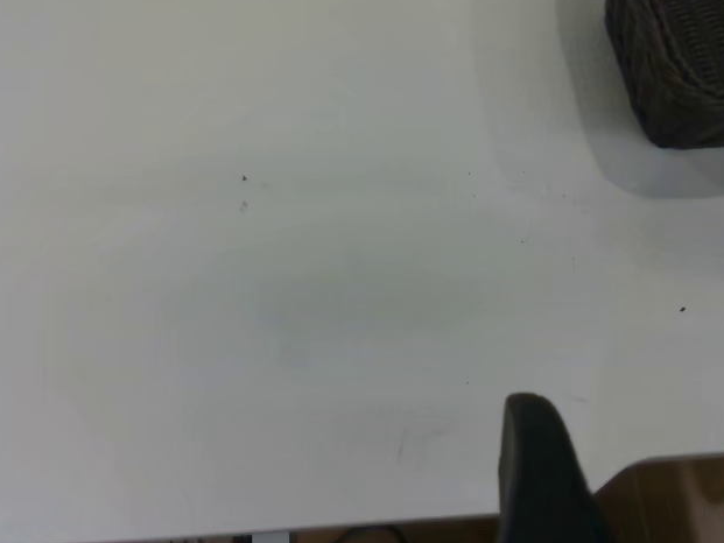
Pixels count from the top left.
I'd like the distance from the camera to pixel <20, 520>.
=> approx. 40.1 centimeters
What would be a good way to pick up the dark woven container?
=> Grip its rim gently.
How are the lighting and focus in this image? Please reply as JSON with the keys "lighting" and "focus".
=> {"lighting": "soft and somewhat dim, with gentle shadows", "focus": "tabletop fairly clear, gripper finger at the bottom blurry"}
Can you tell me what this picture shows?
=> A mostly bare, pale tabletop with small dark specks and scuffs is seen from above, with part of a dark woven container at the upper right and a dark, blurry gripper finger at the bottom.
Find out if the basket at <681, 64> is farther than 20 centimeters from the camera
(Y/N)
=> Y
